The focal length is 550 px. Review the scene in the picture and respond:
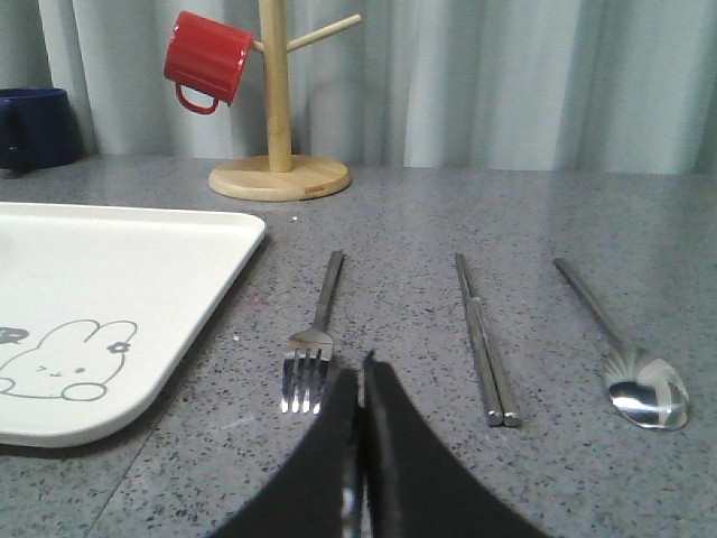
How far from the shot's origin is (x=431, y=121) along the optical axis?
639mm

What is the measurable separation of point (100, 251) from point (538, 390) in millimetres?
327

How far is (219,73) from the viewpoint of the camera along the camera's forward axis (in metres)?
0.521

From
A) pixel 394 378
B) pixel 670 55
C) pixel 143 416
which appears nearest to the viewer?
pixel 394 378

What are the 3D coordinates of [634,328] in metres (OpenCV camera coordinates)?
(0.165, 0.043, 0.327)

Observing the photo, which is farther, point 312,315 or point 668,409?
point 312,315

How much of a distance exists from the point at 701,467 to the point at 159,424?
0.230m

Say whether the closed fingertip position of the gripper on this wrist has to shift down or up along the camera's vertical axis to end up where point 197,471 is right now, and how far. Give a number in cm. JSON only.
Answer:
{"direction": "down", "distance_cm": 5.4}

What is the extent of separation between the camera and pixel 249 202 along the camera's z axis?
0.538m

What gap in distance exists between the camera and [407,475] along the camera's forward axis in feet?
0.241

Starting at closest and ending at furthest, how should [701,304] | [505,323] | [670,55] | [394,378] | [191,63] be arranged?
[394,378] < [505,323] < [701,304] < [191,63] < [670,55]

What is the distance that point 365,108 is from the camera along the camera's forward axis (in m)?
0.657

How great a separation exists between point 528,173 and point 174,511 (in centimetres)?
55.1

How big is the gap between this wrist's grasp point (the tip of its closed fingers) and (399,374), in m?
0.170

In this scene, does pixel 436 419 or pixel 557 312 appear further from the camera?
pixel 557 312

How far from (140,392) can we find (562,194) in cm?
46.5

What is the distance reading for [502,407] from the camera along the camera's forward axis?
0.828 ft

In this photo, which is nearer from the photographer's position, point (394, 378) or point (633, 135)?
point (394, 378)

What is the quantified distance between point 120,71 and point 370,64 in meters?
0.297

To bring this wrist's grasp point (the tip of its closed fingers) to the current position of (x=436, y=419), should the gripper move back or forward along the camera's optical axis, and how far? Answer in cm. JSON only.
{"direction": "forward", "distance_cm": 13.5}

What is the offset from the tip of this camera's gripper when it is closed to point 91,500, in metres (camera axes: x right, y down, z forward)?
(-0.102, 0.060, 0.092)

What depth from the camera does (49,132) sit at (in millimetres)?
627

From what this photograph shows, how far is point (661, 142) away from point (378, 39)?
34.0cm

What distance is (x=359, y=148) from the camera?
0.674 metres

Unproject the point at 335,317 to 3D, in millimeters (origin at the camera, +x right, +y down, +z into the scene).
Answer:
(-12, 37, 335)

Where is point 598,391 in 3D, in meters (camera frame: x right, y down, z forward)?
(0.119, 0.066, 0.272)

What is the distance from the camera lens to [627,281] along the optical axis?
1.264 feet
